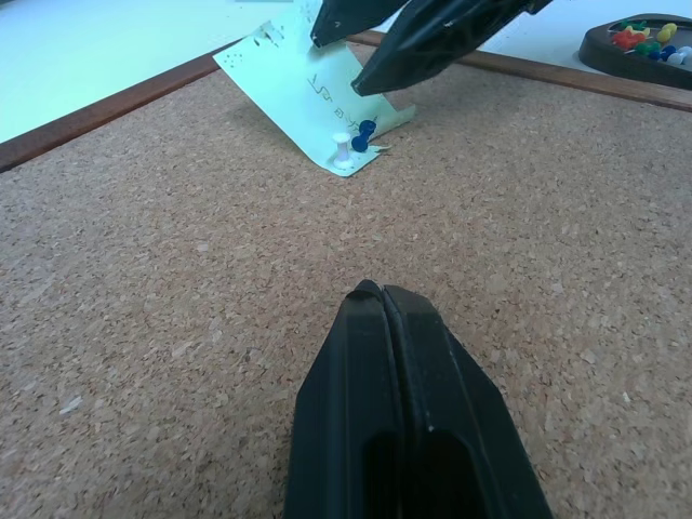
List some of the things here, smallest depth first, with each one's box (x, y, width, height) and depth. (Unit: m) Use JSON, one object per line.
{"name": "cork board", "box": [0, 66, 692, 453], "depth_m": 0.121}
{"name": "white push pin", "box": [333, 133, 21, 37], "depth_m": 0.160}
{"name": "blue push pin", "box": [351, 120, 25, 32], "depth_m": 0.169}
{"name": "light green paper", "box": [214, 0, 201, 176], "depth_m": 0.171}
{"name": "green push pin", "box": [634, 42, 27, 13], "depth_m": 0.250}
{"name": "black tray", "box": [578, 13, 114, 77], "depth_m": 0.253}
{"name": "red push pin", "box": [612, 30, 34, 21], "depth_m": 0.257}
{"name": "yellow push pin", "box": [656, 29, 17, 14], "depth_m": 0.267}

